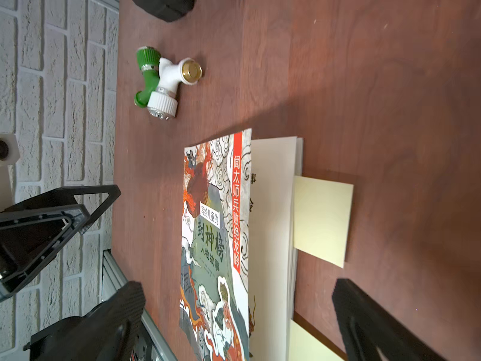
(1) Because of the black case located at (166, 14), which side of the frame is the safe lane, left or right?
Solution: right
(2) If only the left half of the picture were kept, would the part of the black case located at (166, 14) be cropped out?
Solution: no
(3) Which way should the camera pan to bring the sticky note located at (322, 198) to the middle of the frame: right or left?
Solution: right
